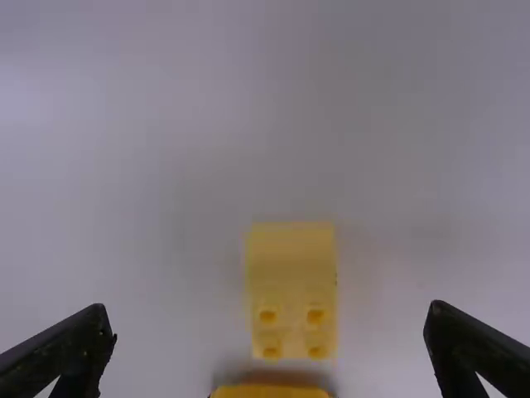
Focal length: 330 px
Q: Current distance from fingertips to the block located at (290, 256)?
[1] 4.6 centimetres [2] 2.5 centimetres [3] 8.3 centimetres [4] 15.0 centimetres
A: [2]
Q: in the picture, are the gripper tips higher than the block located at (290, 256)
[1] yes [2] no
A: [2]
